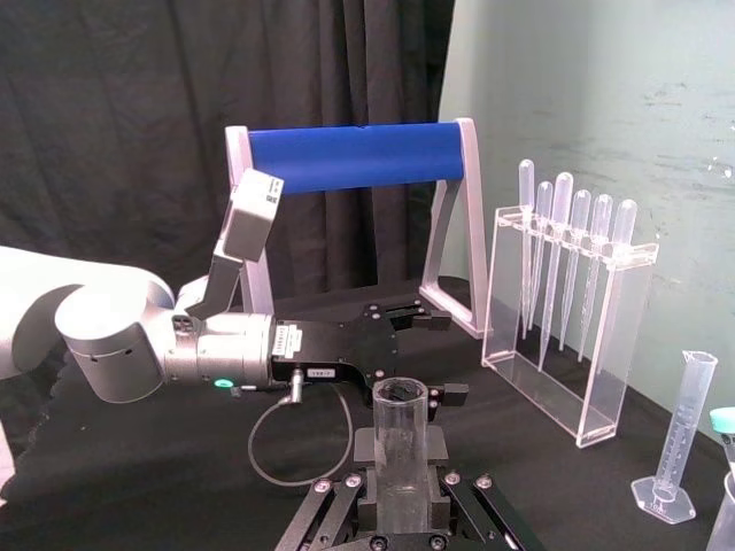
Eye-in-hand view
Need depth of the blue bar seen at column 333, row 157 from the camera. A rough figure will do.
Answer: 0.52 metres
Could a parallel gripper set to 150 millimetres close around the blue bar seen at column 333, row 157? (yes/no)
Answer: Yes
